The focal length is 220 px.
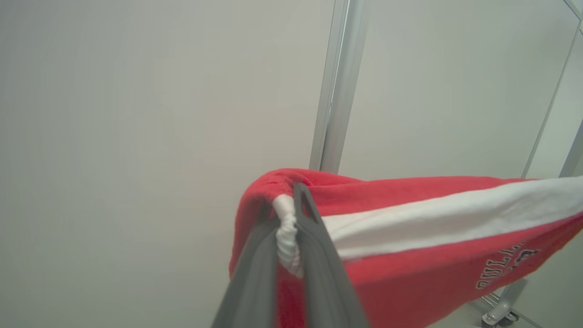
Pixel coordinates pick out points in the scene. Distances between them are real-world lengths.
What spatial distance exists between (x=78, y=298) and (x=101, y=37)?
0.373 m

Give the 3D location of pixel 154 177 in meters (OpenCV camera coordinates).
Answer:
(-0.207, 0.005, 0.336)

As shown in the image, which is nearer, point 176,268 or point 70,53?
point 70,53

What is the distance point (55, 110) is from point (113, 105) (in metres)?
0.061

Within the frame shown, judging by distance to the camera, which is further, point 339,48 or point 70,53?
point 339,48

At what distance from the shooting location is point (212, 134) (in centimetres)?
36.2

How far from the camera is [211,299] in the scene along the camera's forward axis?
447mm

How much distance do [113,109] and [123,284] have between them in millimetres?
275

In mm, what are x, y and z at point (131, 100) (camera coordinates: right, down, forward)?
(-213, -98, 293)

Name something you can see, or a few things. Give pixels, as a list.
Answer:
- red garment (410, 282)

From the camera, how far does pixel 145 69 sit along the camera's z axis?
288mm

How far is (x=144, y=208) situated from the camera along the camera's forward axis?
0.339m

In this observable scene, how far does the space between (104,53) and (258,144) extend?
0.240m

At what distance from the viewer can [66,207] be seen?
0.944 feet

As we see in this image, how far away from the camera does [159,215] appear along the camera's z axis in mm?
354

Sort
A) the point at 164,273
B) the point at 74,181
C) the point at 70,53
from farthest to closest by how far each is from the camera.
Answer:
the point at 164,273 > the point at 74,181 > the point at 70,53

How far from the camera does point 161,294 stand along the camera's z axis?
0.391 metres

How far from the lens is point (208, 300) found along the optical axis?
1.460 ft
